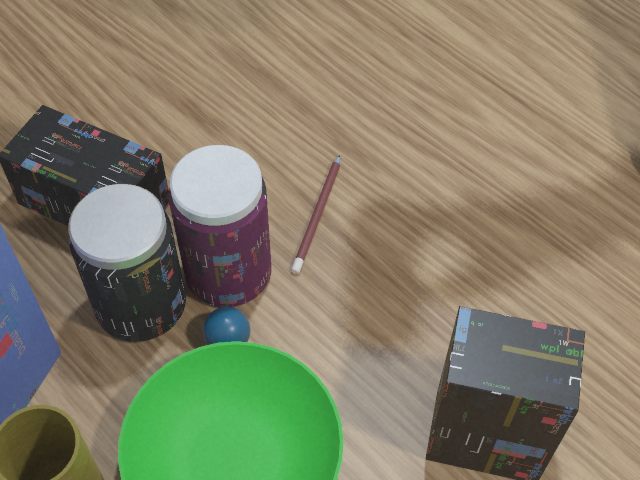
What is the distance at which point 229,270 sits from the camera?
0.836 m

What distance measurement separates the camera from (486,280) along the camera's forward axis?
0.914 metres

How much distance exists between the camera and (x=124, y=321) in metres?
0.836

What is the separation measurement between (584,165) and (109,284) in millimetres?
506

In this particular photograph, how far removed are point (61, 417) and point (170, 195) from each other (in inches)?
7.96

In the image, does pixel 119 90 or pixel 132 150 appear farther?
pixel 119 90

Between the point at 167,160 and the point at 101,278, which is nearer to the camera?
the point at 101,278

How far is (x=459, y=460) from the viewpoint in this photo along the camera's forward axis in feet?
2.617

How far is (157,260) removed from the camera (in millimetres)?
785

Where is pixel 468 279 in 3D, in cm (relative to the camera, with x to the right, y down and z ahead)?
(14.2, 3.8, 91.4)

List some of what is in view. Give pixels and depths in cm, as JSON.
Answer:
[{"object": "box", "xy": [505, 394], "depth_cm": 68.2}, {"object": "pen", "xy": [315, 217], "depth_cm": 94.3}]

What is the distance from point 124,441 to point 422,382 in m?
0.264

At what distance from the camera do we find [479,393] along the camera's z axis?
0.689 metres

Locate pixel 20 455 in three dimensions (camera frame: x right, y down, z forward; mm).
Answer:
(-238, 171, 760)

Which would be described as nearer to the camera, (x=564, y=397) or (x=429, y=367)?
(x=564, y=397)

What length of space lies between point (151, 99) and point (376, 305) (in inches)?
13.72

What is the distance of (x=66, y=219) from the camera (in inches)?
36.74

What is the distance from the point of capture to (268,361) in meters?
0.828
